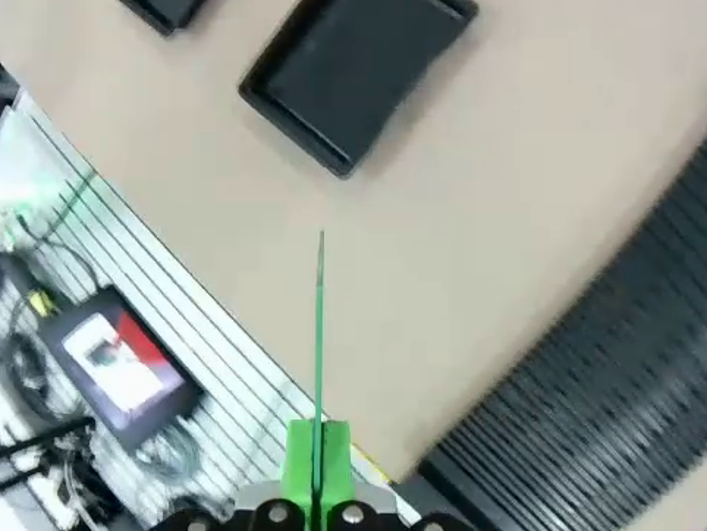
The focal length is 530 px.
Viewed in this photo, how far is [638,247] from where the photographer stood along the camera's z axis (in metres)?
0.364

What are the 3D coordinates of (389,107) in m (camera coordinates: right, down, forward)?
(0.033, -0.138, 0.447)

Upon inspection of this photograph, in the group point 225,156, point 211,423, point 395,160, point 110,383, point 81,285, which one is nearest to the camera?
point 395,160

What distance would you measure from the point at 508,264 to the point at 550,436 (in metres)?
0.148

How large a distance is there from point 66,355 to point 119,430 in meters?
0.142

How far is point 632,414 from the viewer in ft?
1.230

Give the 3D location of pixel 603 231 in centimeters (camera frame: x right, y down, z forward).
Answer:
(20.2, -3.1, 39.3)

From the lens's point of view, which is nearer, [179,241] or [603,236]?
[603,236]

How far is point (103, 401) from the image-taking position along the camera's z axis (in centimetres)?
66.5

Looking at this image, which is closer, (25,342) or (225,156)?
(225,156)

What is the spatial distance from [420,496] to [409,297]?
175mm

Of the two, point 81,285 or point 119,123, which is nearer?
point 119,123

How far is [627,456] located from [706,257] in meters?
0.174

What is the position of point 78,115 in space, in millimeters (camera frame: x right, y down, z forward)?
(-343, -198, 586)

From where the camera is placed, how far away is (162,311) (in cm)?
74.2

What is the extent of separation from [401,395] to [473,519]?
132mm

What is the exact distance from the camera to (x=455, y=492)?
42.7cm

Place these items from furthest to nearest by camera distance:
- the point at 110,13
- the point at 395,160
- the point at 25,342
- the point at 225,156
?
the point at 25,342
the point at 110,13
the point at 225,156
the point at 395,160

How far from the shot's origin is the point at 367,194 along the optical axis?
0.463 metres

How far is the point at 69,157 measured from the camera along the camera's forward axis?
2.557 ft

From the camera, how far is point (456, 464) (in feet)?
1.418

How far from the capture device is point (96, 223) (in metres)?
0.782

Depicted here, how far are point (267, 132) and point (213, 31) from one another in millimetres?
135
